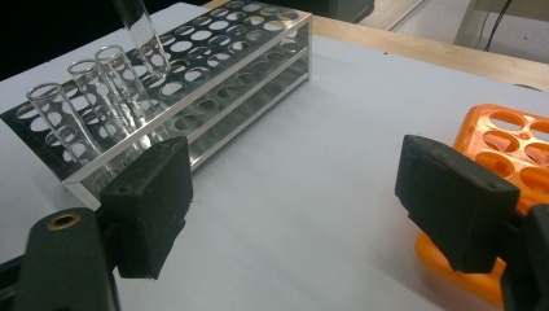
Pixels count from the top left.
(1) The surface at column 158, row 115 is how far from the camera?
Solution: 18.1cm
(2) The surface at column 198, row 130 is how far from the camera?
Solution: 21.6cm
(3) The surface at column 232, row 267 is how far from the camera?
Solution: 18.5cm
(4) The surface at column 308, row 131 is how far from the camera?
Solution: 26.4cm
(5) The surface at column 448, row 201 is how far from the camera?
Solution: 7.6cm
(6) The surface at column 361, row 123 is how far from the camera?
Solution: 26.6cm
